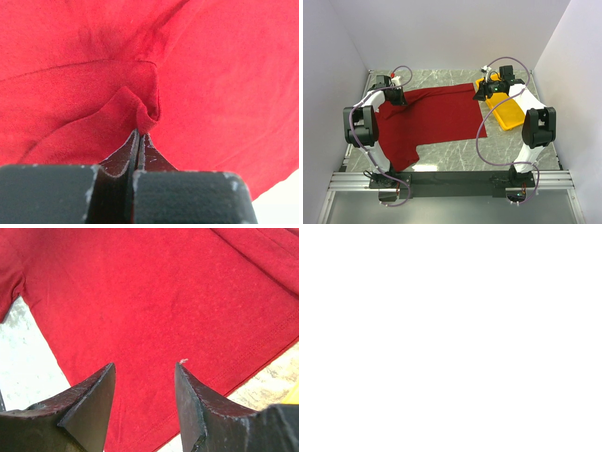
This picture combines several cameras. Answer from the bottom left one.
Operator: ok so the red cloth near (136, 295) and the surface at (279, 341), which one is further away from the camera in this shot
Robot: red cloth near (136, 295)
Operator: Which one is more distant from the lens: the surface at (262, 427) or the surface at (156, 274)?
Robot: surface at (156, 274)
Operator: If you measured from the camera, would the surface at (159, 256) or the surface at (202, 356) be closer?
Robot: surface at (202, 356)
